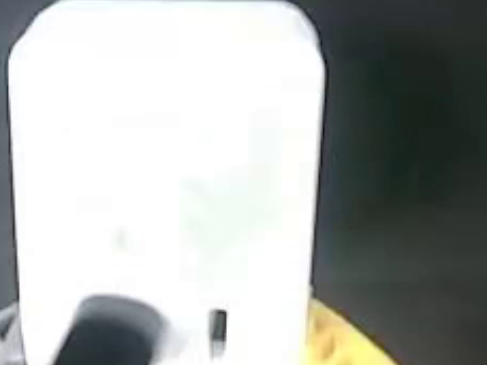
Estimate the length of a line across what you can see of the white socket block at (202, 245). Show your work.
Real size ≈ 3.2 cm
Opposite edges: (18, 245), (310, 245)
Size in pixels = 310 - 18 = 292 px
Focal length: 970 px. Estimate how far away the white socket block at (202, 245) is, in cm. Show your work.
Distance = focal length × real size / size in pixels = 970 × 3.2 / 292 = 10.6 cm
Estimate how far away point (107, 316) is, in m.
0.107
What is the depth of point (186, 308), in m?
0.109
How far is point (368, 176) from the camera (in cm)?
13.7
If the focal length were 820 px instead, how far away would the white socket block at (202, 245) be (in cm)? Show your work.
Distance = focal length × real size / size in pixels = 820 × 3.2 / 292 = 9.0 cm
